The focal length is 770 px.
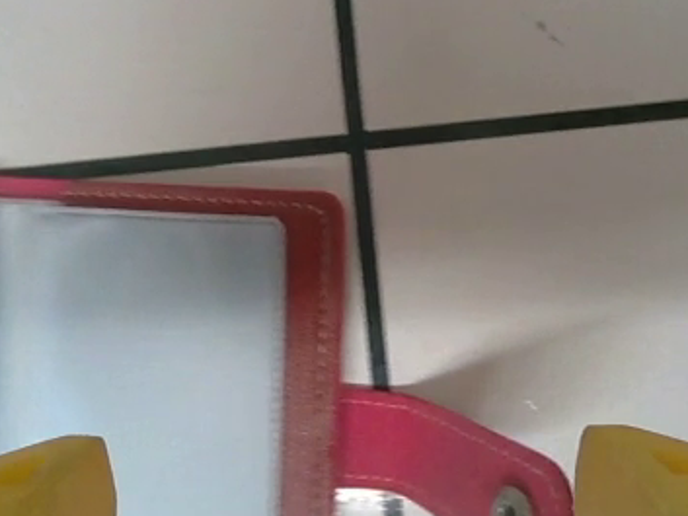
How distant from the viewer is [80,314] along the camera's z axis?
0.158 m

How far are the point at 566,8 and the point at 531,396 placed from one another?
8.0 cm

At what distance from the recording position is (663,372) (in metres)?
0.162

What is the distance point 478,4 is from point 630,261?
61mm

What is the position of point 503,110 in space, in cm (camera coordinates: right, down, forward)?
(3.2, -3.0, 15.5)

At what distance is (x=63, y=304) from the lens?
0.518 ft

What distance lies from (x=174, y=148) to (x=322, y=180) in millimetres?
32

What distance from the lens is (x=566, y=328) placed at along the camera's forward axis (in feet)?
0.529

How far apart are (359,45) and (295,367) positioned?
67 millimetres

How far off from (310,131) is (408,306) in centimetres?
4.2

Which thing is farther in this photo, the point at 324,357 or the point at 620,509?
the point at 324,357

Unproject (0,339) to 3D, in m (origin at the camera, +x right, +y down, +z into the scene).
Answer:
(-0.071, 0.017, 0.159)

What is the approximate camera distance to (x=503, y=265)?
160 millimetres

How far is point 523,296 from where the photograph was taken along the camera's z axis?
0.161 m

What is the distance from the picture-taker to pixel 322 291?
157 millimetres

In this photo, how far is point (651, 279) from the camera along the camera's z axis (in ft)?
0.522

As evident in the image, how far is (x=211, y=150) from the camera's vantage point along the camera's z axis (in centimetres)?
15.9

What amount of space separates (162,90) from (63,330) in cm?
5.3

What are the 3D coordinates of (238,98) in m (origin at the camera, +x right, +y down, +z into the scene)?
(-0.022, -0.033, 0.157)

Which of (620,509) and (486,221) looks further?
(486,221)
